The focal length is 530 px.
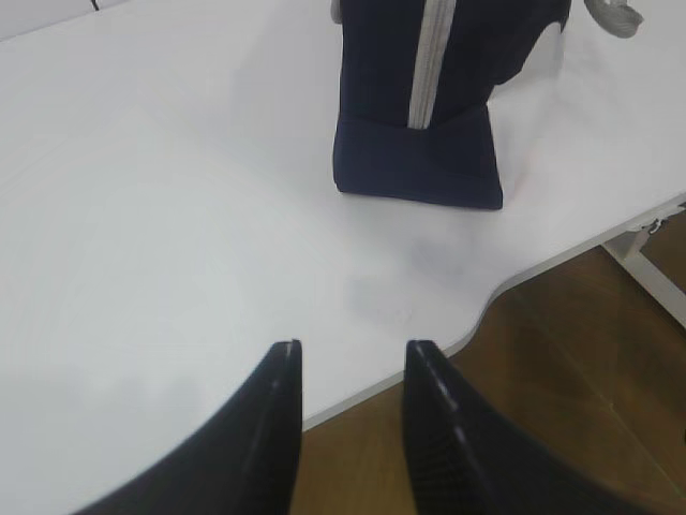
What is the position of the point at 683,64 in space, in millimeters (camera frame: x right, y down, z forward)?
(340, -175, 531)

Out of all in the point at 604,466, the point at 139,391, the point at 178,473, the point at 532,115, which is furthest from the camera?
the point at 604,466

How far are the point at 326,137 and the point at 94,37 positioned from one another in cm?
35.4

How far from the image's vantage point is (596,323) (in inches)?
47.59

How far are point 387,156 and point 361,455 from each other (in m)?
0.769

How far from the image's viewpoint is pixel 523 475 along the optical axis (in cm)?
6.9

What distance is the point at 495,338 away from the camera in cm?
120.3

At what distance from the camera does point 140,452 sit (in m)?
0.341

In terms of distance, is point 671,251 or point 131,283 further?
point 671,251

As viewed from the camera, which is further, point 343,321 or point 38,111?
point 38,111

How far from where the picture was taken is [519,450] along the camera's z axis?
0.076 m

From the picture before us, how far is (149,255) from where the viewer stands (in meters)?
0.437

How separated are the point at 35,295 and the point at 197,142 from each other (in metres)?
0.198

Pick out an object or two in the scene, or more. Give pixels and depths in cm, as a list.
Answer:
- lunch bag (423,119): 35.4 cm

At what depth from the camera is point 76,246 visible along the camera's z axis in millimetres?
450

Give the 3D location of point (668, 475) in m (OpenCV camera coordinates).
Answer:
(0.619, 0.449, 1.010)

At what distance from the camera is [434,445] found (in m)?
0.089

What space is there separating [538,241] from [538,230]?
1.2 centimetres
